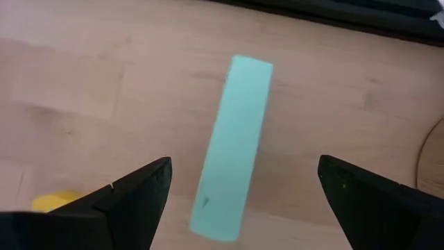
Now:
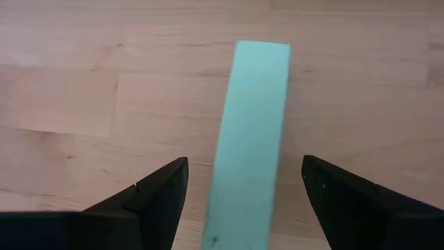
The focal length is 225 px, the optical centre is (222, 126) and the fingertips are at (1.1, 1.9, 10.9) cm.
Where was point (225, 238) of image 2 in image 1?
[215, 200]
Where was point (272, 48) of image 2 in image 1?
[259, 65]
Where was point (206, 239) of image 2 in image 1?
[199, 200]
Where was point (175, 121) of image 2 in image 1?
[172, 111]
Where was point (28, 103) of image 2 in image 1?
[31, 79]
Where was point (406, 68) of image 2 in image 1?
[351, 93]
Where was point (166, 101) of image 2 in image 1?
[165, 93]
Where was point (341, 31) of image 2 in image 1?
[310, 59]
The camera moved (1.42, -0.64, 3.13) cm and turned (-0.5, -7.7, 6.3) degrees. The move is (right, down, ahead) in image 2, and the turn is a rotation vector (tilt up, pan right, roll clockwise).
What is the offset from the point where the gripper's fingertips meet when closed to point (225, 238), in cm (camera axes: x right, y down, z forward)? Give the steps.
In image 1: (215, 200)
Lens distortion: small
Without the rotation = (215, 200) rotated by (0.5, 7.7, -6.3) degrees = (253, 197)
Disparity in y = 197 - 238 = -41 px
Pixels from centre = 197 - 126 = 71 px
Depth = (focal length * move down - pixels from centre * move ahead) / disparity = (225 * (-0.64) - 71 * 3.13) / (-41) = (-144 - 222.23) / (-41) = -366.23 / (-41) = 8.9 cm
Right of the camera = (x - centre x) * depth / focal length = (225 - 222) * 8.9 / 225 = 0.1 cm
Down from the camera = (y - centre y) * depth / focal length = (238 - 126) * 8.9 / 225 = 4.4 cm
From the fingertips = (right, down, depth) - fingertips = (0.1, 4.4, 8.9) - (1.1, 1.9, 10.9) = (-1.0, 2.5, -2.0) cm
If I closed now, would that point be between the fingertips? maybe
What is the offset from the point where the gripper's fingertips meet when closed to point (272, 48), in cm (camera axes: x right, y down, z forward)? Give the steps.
In image 1: (259, 65)
Lens distortion: small
Without the rotation = (259, 65) rotated by (0.5, 7.7, -6.3) degrees = (284, 56)
Disparity in x = 284 - 272 = 12 px
Pixels from centre = 284 - 222 = 62 px
Depth = (focal length * move right - pixels from centre * move ahead) / disparity = (225 * 1.42 - 62 * 3.13) / 12 = (319.5 - 194.06) / 12 = 125.44 / 12 = 10.5 cm
Right of the camera = (x - centre x) * depth / focal length = (272 - 222) * 10.5 / 225 = 2.3 cm
Down from the camera = (y - centre y) * depth / focal length = (48 - 126) * 10.5 / 225 = -3.6 cm
From the fingertips = (right, down, depth) - fingertips = (2.3, -3.6, 10.5) - (1.1, 1.9, 10.9) = (1.2, -5.5, -0.4) cm
If I closed now, would that point be between the fingertips? no
